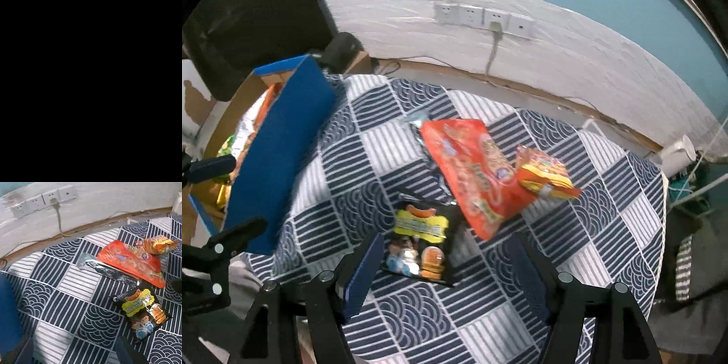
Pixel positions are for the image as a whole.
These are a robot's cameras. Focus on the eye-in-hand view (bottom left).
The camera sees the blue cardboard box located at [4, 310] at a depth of 206 mm.
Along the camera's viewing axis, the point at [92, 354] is 222 mm out.
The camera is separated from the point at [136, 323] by 242 mm.
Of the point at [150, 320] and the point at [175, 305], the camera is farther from the point at [175, 305].
